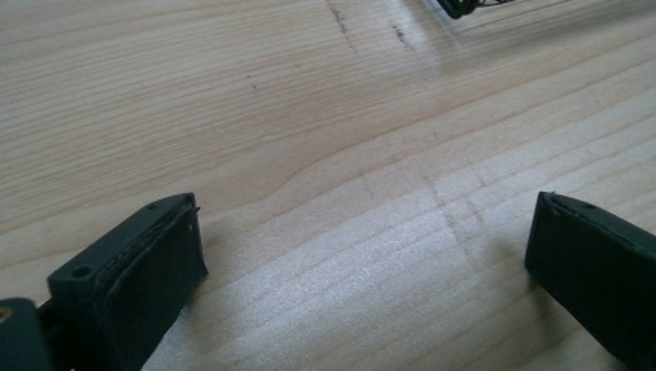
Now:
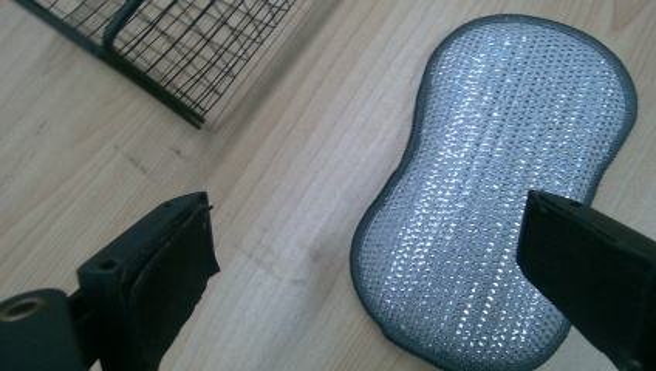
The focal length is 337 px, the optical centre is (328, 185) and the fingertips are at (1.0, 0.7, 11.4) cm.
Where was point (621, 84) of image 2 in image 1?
out of view
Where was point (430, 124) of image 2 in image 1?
out of view
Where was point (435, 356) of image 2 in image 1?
out of view
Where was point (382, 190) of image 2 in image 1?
out of view
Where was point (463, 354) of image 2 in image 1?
out of view
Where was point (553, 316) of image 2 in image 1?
out of view
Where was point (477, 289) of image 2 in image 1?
out of view
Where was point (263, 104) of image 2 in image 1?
[540, 45]
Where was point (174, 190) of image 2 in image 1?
[372, 68]
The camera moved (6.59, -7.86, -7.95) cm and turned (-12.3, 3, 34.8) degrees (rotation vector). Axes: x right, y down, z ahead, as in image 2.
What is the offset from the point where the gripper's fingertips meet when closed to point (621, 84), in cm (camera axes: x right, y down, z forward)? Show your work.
Match in image 1: out of view, so can't triangulate
Depth ~ 17.3 cm
Right of the camera ~ 15.2 cm
Down from the camera ~ -5.3 cm
Offset = (right, down, depth) - fingertips = (15.2, -5.3, 17.3) - (1.0, 0.7, 11.4) = (14.2, -6.0, 5.9) cm
Would the fingertips close on that exact spot? no
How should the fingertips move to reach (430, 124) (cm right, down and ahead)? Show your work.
Match in image 1: out of view, so can't triangulate
Depth ~ 18.2 cm
Right of the camera = (x - centre x) * depth / focal length = (430 - 328) * 18.2 / 337 = 5.5 cm
Down from the camera = (y - centre y) * depth / focal length = (124 - 185) * 18.2 / 337 = -3.3 cm
Offset = (right, down, depth) - fingertips = (5.5, -3.3, 18.2) - (1.0, 0.7, 11.4) = (4.5, -4.0, 6.8) cm
Would the fingertips close on that exact spot? no
